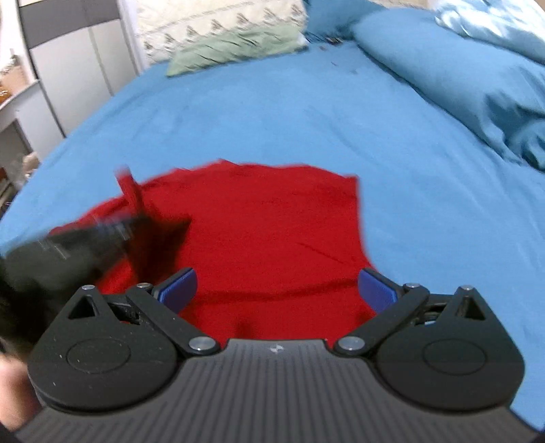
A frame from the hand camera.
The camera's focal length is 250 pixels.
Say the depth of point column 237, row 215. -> Approx. 27.8 cm.
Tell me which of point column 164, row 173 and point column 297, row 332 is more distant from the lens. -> Point column 164, row 173.
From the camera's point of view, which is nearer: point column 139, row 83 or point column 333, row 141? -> Point column 333, row 141.
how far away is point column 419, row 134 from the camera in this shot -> Approx. 37.1 cm.
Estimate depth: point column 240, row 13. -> Approx. 101.7 cm.
